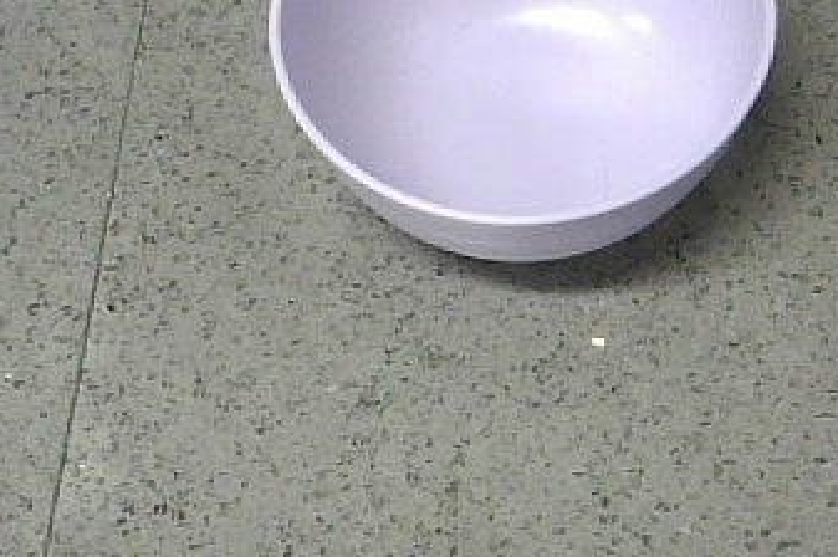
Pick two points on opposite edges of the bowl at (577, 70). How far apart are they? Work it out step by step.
Actual span ≈ 12.6 cm
Opposite edges: (277, 70), (767, 70)
Span in pixels = 767 - 277 = 490 px
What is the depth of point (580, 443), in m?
0.34
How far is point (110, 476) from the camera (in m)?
0.34
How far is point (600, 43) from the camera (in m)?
0.37
